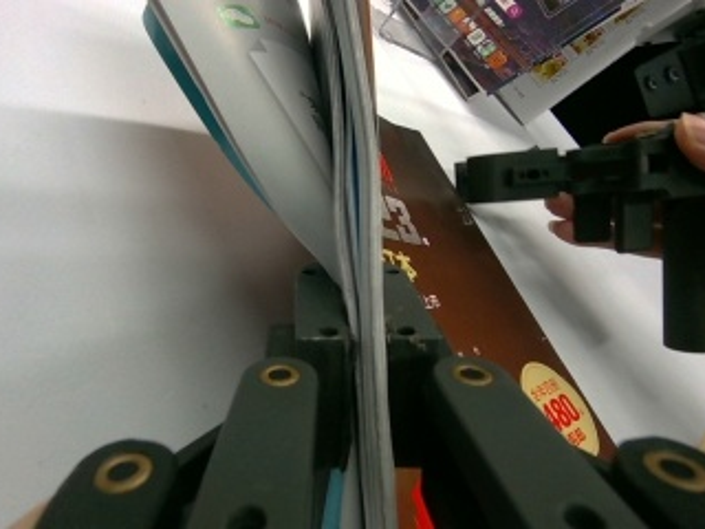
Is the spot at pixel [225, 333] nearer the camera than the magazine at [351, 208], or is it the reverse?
the magazine at [351, 208]
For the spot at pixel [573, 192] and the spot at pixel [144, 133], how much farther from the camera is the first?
0.102 meters
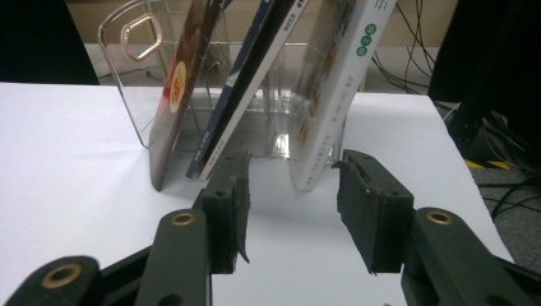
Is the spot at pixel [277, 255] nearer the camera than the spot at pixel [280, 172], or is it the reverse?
the spot at pixel [277, 255]
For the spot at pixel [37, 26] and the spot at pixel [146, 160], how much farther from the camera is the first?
0.903 meters
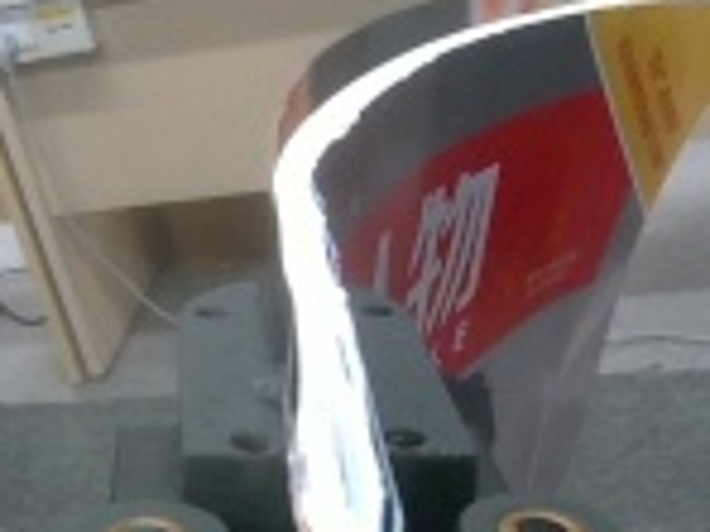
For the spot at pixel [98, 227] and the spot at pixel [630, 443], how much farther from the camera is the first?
0.303 meters
